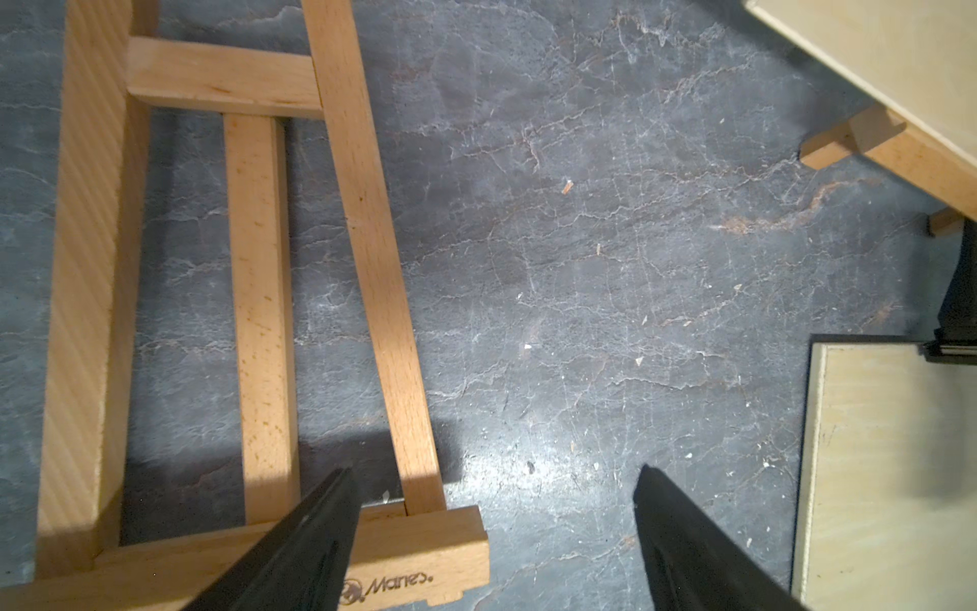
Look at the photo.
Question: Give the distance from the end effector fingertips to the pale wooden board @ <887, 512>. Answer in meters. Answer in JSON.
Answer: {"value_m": 0.382}

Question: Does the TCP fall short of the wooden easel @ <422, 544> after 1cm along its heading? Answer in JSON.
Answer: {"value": true}

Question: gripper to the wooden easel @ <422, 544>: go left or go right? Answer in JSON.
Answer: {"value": "left"}

